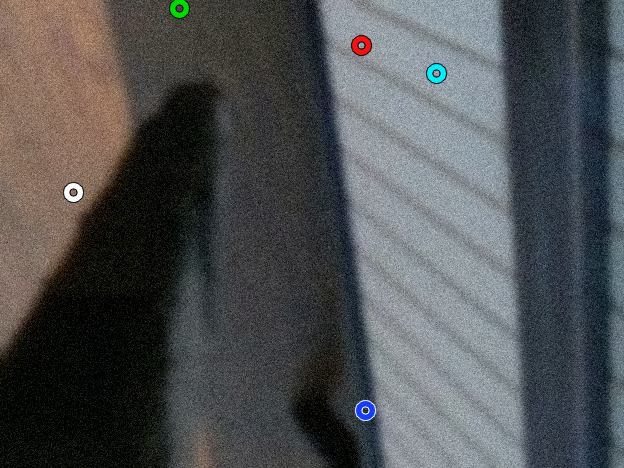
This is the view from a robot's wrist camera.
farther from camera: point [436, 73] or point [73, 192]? Point [73, 192].
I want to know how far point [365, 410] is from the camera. 0.456 meters.
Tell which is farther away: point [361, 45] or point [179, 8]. Point [179, 8].
